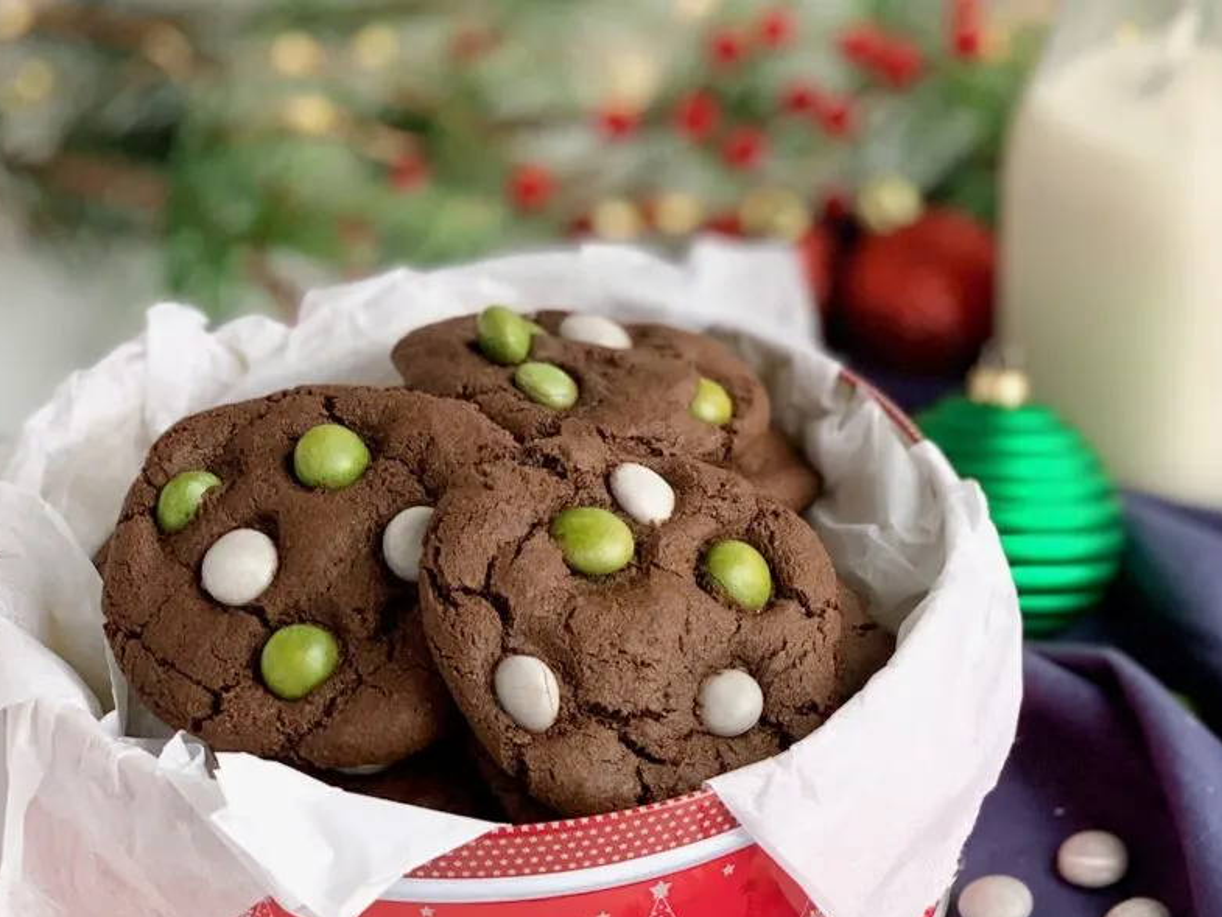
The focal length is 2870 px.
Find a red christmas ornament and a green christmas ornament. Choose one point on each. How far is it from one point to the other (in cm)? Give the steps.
Red christmas ornament: at (920, 293), depth: about 81.9 cm
Green christmas ornament: at (1034, 492), depth: about 68.3 cm
Gap in the image plane: about 6.5 cm
Depth gap = 81.9 - 68.3 = 13.6 cm
Distance = sqrt(gap in the image plane^2 + depth gap^2) = sqrt(6.5^2 + 13.6^2) = 15.1 cm
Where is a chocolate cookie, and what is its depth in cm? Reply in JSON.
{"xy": [629, 621], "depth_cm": 54.7}
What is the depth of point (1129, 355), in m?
0.764
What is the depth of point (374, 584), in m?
0.558
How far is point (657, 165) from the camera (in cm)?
88.1
